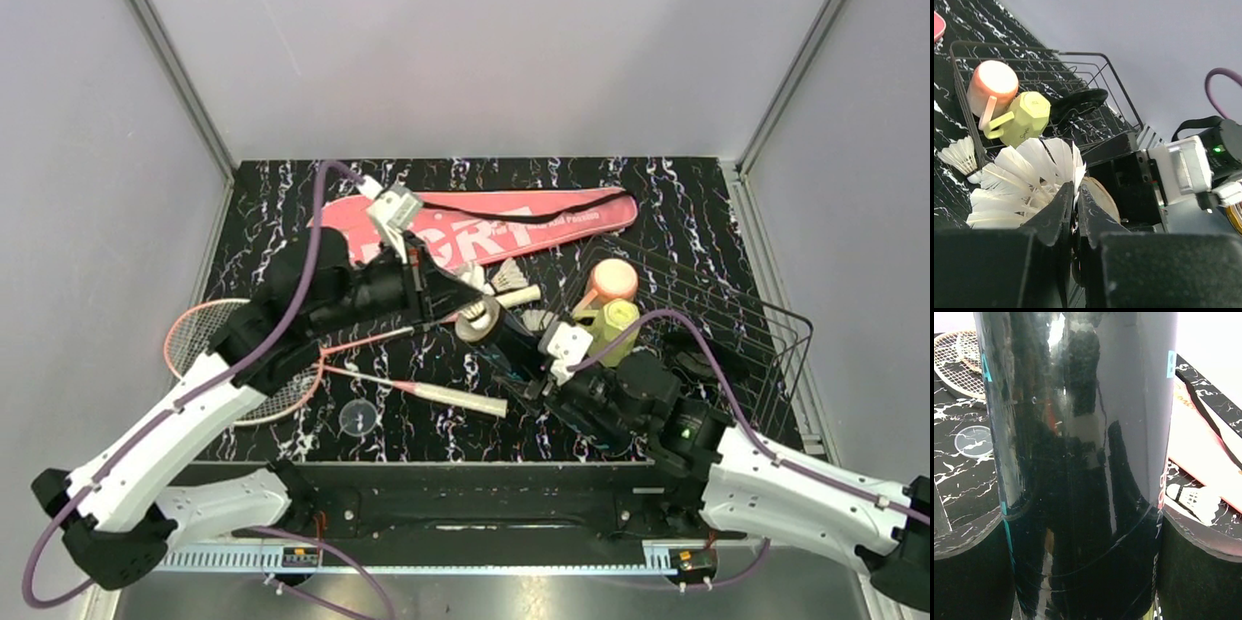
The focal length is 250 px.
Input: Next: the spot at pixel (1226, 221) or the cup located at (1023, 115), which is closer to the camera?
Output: The cup located at (1023, 115) sits closer.
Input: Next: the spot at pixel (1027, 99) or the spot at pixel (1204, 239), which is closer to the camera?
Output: The spot at pixel (1204, 239) sits closer.
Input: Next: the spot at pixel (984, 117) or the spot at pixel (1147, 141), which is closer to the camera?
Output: The spot at pixel (984, 117) sits closer.
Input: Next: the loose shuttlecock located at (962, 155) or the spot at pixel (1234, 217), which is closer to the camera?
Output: The loose shuttlecock located at (962, 155) sits closer.
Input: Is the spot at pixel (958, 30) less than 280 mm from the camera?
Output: No.
